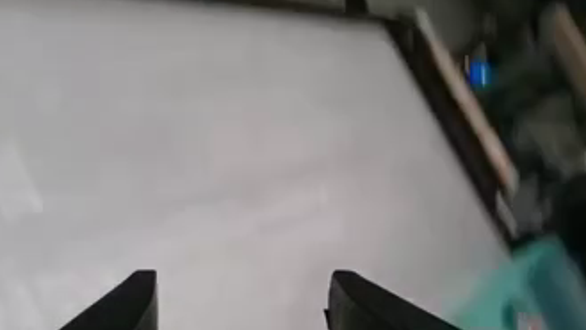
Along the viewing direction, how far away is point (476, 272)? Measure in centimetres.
The depth is 71.0 cm.
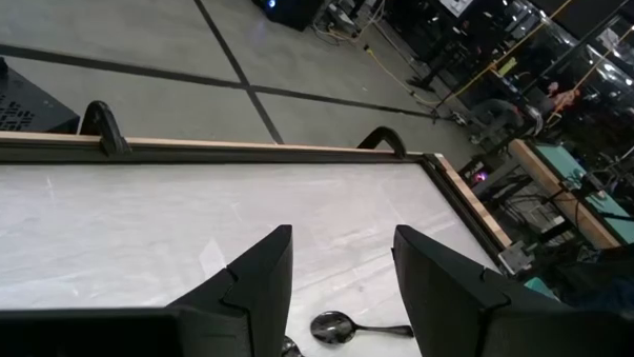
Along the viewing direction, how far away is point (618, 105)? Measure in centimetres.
The depth is 347.4 cm.
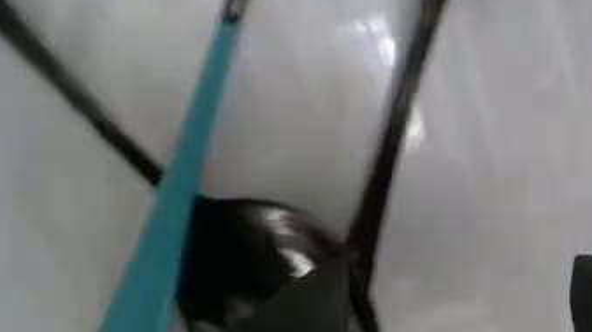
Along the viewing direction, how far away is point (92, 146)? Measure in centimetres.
The depth is 14.0 cm.
